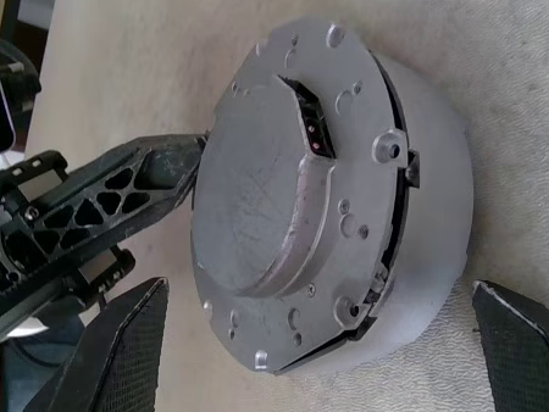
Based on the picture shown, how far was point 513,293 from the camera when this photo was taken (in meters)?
0.088

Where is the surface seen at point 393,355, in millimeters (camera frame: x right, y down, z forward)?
(32, 40, 126)

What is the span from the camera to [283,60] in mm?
130

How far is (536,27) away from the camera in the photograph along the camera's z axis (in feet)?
0.354

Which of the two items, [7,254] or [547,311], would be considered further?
[7,254]

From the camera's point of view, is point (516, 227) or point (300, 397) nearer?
point (516, 227)

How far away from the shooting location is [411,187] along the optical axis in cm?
9.6

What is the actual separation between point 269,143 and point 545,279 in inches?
2.65

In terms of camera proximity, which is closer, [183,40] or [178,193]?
[178,193]

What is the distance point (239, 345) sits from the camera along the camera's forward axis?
0.128 m

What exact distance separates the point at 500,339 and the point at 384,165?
39 millimetres

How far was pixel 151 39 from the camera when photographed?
0.960 feet

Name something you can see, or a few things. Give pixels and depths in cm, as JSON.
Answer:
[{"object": "grey lid", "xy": [284, 176], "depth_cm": 10.8}, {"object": "housing", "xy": [417, 201], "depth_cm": 9.7}]

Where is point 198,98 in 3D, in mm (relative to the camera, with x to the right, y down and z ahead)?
(-38, -53, 237)

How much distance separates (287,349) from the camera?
112mm

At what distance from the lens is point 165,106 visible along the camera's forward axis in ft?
0.866

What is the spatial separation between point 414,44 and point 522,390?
3.72 inches

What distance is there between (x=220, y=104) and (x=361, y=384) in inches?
3.68
